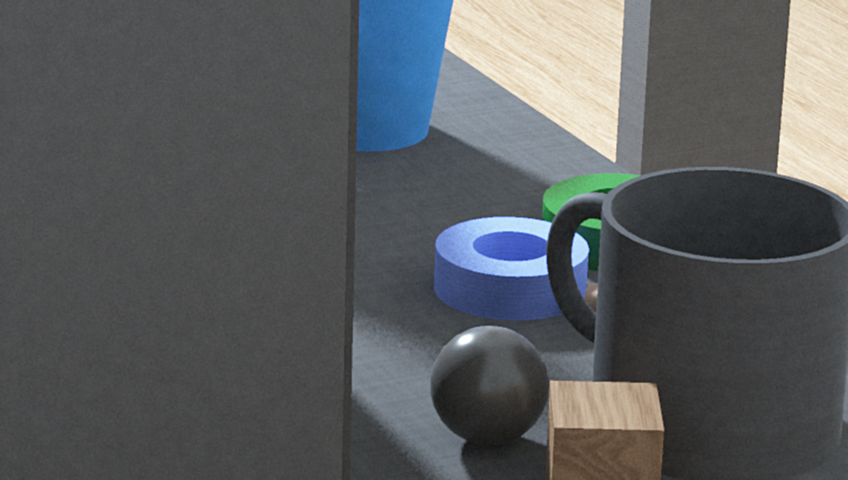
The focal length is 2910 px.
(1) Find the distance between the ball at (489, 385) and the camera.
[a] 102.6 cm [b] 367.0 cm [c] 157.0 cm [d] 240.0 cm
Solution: [a]
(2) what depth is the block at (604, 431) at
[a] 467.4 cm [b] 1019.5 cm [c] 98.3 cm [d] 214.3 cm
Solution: [c]
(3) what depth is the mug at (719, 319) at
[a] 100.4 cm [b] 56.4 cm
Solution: [a]
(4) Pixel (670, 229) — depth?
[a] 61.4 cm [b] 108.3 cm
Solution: [b]
